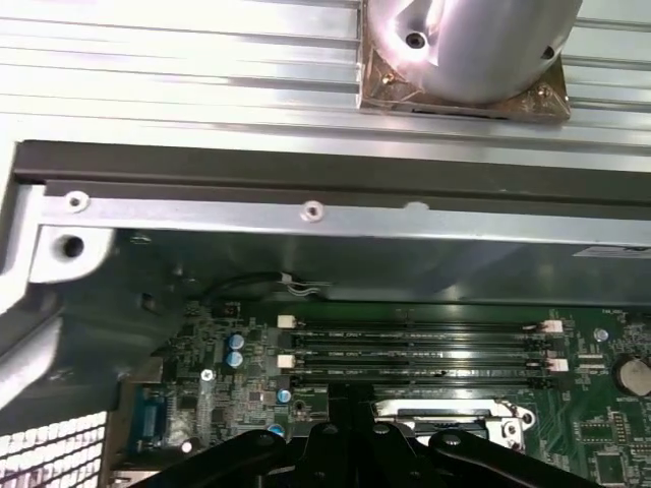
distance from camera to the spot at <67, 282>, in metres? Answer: Its depth is about 0.092 metres.
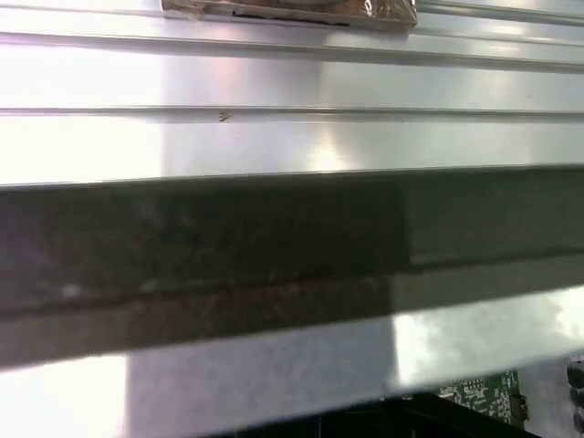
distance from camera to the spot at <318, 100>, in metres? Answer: Its depth is about 0.226 metres.
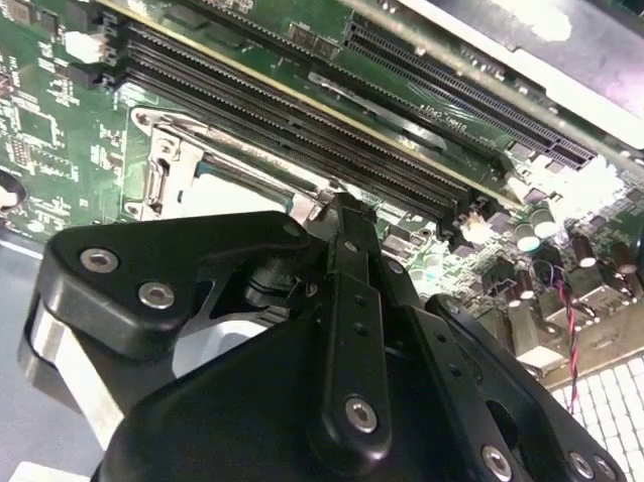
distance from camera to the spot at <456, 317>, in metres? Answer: Its depth is about 0.114 metres.
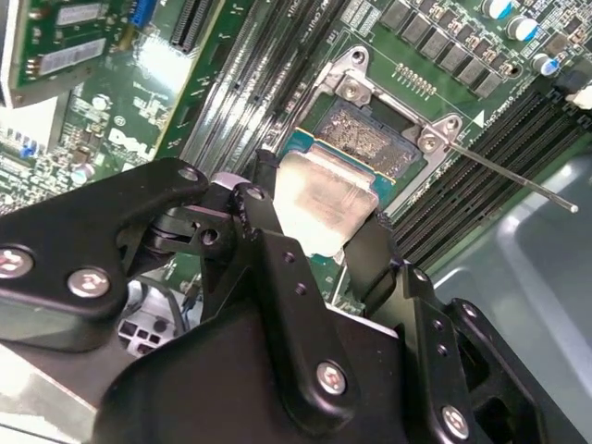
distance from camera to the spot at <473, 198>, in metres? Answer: Its depth is about 0.195 metres.
